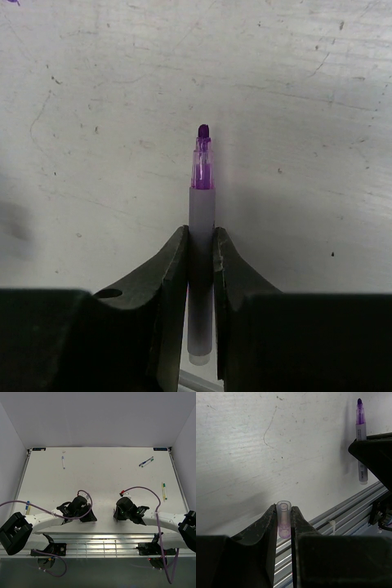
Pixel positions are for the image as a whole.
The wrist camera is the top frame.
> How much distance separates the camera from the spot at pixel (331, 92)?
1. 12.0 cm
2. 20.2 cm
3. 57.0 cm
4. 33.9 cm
1. 12.0 cm
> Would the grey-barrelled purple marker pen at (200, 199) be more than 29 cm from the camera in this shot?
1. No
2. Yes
1. No
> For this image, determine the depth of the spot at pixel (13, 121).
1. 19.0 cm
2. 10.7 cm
1. 19.0 cm
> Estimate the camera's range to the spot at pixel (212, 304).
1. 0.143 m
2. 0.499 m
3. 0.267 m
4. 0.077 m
1. 0.143 m
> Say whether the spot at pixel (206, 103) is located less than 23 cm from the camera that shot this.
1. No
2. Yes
2. Yes
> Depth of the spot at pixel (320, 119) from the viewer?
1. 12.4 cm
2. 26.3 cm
1. 12.4 cm
